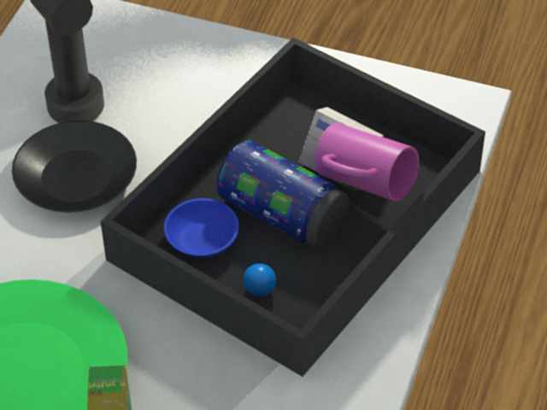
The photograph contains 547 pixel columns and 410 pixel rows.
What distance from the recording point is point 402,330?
1.85 m

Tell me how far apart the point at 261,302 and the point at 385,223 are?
20.1 centimetres

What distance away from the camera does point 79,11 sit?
6.371ft

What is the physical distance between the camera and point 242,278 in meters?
1.90

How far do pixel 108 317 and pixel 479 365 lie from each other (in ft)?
3.69

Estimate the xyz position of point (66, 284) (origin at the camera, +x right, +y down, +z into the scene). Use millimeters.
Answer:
(-251, 97, 1875)

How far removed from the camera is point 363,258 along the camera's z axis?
192.0 cm

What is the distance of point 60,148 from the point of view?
2041 millimetres

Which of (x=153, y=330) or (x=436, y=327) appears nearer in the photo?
(x=153, y=330)

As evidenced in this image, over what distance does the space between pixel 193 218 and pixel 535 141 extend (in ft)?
4.50

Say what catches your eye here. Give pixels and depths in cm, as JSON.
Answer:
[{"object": "plate", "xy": [73, 166], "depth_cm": 202.4}, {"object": "jar", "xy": [282, 194], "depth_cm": 189.0}]

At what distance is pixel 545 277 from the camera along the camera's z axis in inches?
115.37

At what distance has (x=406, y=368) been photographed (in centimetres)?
181.5

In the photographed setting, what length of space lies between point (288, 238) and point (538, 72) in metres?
1.49

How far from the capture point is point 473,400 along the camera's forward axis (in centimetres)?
275.0

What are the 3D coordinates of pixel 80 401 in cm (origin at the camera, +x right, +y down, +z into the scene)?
(-22.1, 22.6, 177.7)

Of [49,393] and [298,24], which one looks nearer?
[49,393]

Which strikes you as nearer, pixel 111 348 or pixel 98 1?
pixel 111 348
